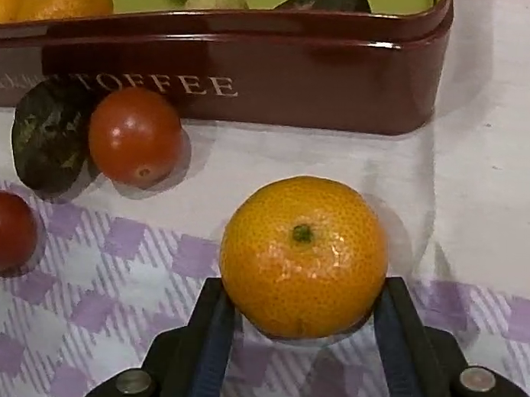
Dragging the small red tomato located at <134, 124> to the right in the image: toward the centre or away from the centre?
=> Toward the centre.
Suppose the image were accidentally flipped horizontally. Would the small red tomato located at <134, 124> then show up to the left or right of the dark wrinkled fruit located at <49, 134>?
=> Left.
A scan reads the image's pixels row by row starting from the top. Which does it reach first, the dark wrinkled fruit located at <49, 134> or the orange located at <304, 248>?
=> The dark wrinkled fruit.
Which would a vertical shutter slit moving right-to-left across the frame expose first, the dark wrinkled fruit located at <49, 134> or the orange located at <304, 248>?
=> The orange.
